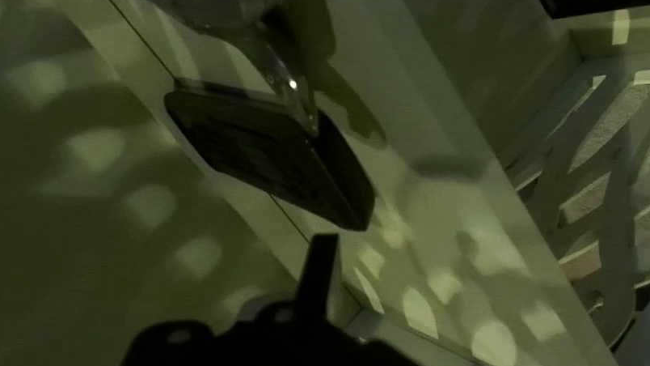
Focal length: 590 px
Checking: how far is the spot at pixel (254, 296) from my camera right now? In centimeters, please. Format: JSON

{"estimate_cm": 40}

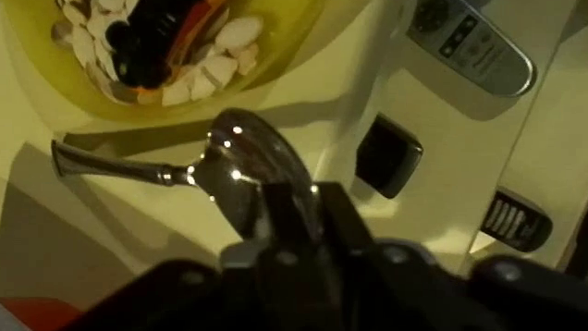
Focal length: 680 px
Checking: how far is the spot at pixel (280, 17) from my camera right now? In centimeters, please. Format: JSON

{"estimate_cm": 23}

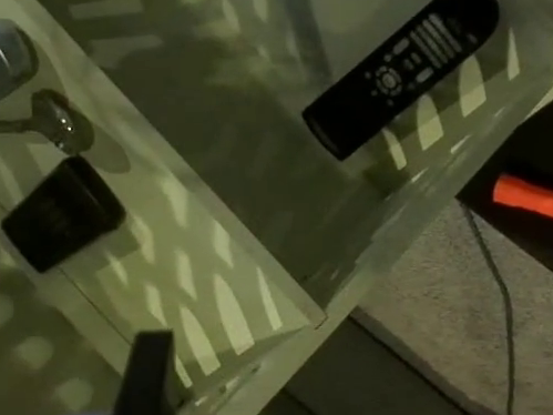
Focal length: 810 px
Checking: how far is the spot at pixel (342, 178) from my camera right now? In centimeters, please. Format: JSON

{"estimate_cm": 81}

